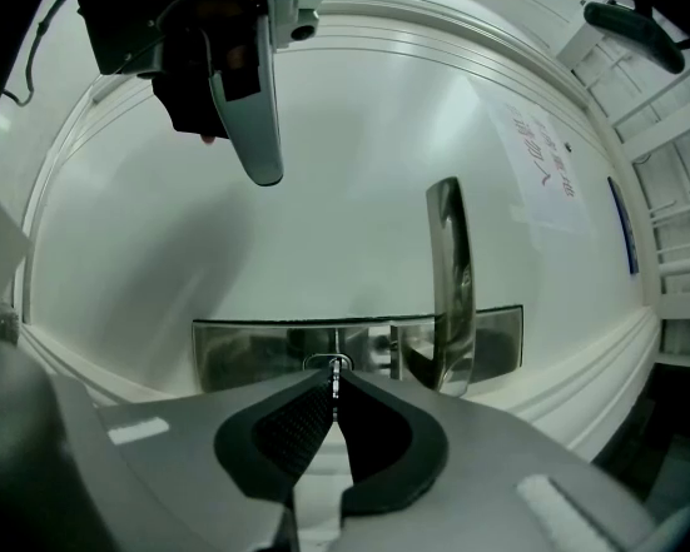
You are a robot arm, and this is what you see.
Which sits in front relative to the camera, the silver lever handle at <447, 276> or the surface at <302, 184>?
silver lever handle at <447, 276>
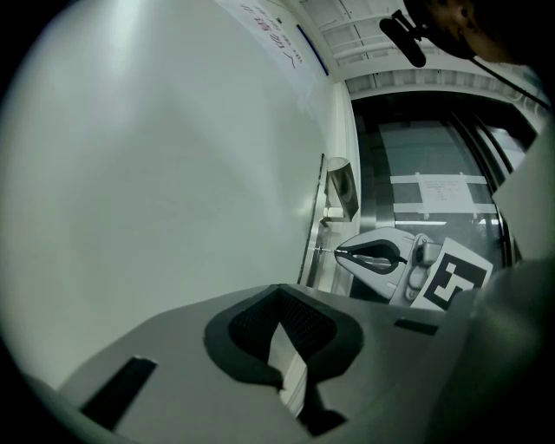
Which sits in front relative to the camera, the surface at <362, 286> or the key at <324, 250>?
key at <324, 250>
